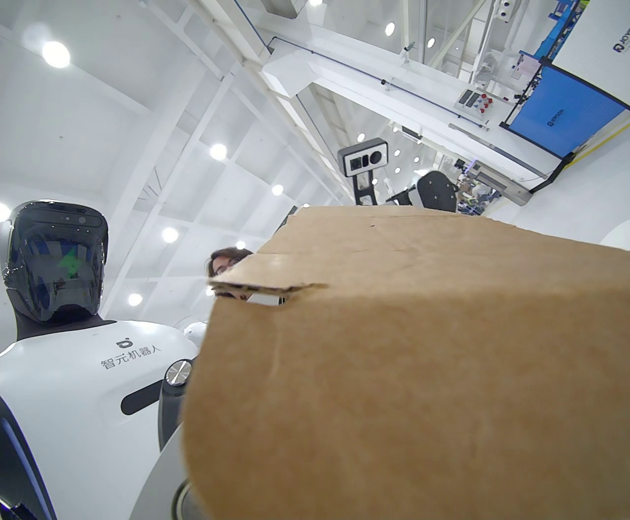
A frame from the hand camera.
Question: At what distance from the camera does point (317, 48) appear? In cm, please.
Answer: about 309 centimetres

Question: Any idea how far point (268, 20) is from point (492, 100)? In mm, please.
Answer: about 3213 millimetres

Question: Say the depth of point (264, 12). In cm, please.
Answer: about 299 centimetres

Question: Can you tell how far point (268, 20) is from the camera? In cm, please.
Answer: about 302 centimetres

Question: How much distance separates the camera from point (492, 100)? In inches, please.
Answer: about 112 inches

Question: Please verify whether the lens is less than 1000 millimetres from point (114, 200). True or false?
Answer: false

